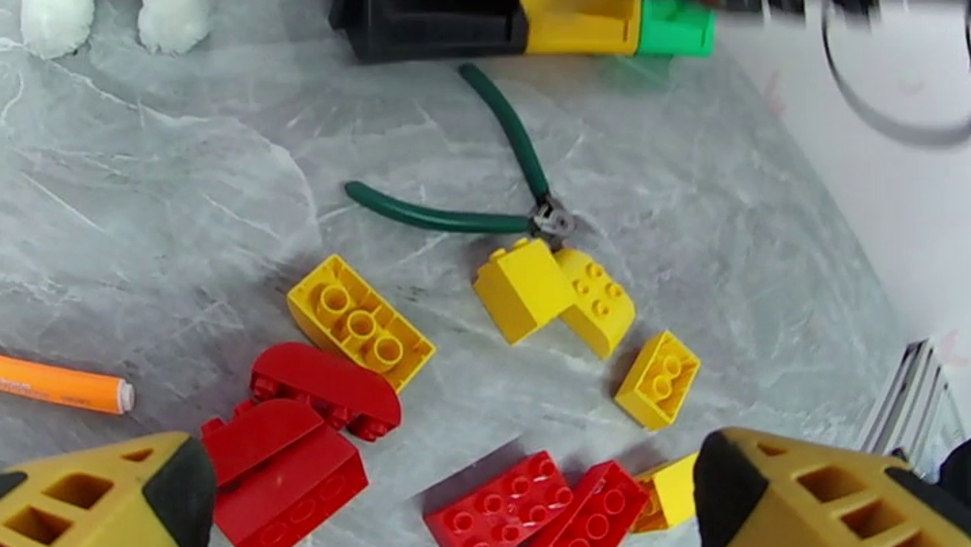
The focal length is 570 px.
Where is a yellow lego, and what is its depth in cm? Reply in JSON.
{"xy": [336, 308], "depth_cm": 25.0}
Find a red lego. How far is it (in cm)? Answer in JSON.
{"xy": [498, 516], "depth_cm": 21.7}
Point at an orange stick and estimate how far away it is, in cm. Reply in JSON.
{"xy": [25, 378], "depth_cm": 17.3}
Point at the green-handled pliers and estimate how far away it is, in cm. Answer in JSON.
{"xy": [549, 221], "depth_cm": 33.3}
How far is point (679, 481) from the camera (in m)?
0.244
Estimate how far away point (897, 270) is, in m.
0.525
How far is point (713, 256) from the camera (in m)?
0.390
